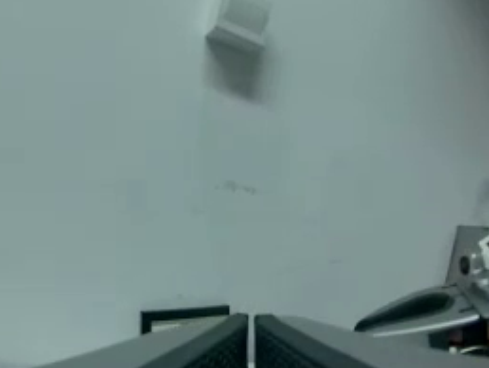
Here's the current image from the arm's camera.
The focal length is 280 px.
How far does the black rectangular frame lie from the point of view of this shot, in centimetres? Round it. 40 cm
